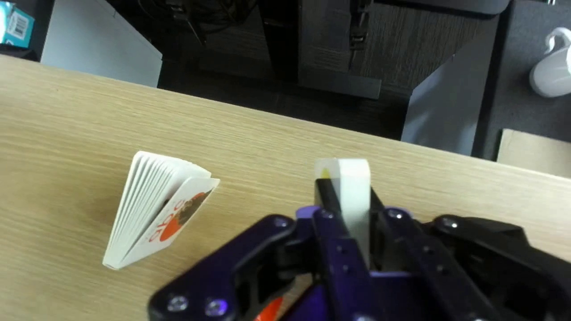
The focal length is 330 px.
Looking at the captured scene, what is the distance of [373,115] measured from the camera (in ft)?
3.830

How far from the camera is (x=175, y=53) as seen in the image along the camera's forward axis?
120.0 centimetres

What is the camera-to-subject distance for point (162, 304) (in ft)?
0.268

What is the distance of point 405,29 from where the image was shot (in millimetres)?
1185

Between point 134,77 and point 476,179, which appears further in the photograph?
point 134,77

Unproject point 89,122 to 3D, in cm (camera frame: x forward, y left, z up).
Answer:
(36.0, 21.5, 4.4)

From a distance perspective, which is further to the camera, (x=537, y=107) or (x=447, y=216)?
(x=537, y=107)

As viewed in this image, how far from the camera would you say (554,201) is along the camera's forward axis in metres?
0.334

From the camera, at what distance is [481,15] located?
40.9 cm

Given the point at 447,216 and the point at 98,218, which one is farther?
the point at 98,218

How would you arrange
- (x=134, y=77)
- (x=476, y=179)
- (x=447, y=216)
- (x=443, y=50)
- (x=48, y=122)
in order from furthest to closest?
1. (x=443, y=50)
2. (x=134, y=77)
3. (x=48, y=122)
4. (x=476, y=179)
5. (x=447, y=216)

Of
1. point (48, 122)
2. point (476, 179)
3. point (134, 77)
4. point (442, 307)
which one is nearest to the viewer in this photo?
point (442, 307)

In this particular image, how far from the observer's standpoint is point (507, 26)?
1.883 ft

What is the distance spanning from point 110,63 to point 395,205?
2.883 ft

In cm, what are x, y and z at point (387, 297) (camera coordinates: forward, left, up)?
(8.7, -2.7, -3.6)

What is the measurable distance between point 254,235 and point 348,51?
1.184 metres

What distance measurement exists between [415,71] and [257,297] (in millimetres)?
1224

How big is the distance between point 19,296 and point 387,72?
3.773ft

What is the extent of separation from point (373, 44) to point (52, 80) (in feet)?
3.474

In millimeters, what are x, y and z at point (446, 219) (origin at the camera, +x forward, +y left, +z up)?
(123, -60, -21)

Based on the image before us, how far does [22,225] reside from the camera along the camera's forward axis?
35.7 cm

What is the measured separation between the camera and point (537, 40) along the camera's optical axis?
0.564m

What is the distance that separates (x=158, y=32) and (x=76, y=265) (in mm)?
1075
